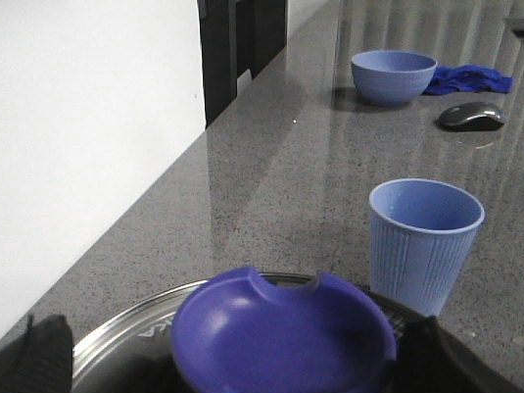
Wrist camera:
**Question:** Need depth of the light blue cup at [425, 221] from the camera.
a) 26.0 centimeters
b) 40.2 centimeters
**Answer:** b

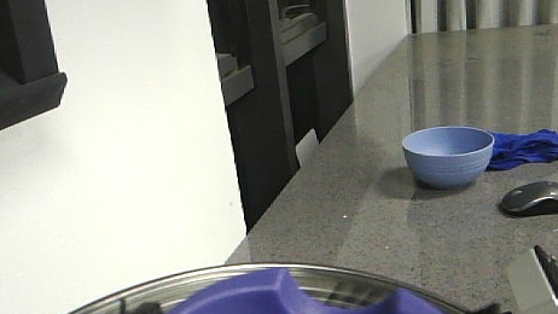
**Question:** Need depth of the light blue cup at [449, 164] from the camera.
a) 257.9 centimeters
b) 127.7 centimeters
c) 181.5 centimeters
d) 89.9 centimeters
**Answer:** d

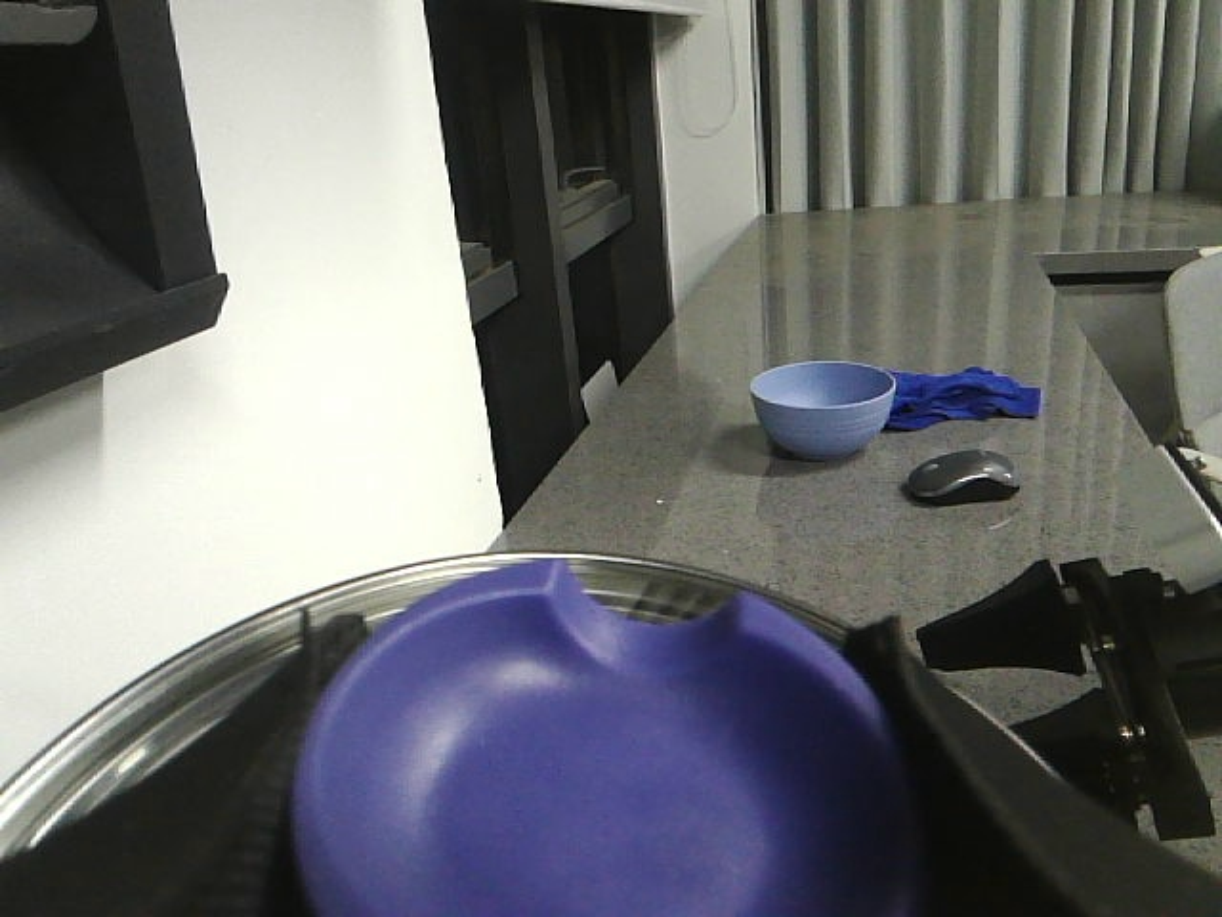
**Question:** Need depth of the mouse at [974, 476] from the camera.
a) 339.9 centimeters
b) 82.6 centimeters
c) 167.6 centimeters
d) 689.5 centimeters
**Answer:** b

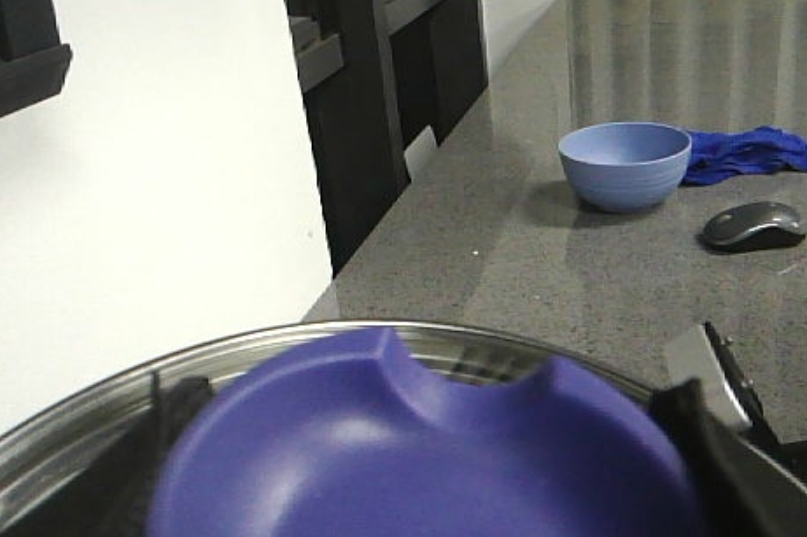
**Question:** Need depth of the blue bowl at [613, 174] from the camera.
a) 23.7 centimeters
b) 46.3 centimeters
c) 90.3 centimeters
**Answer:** c

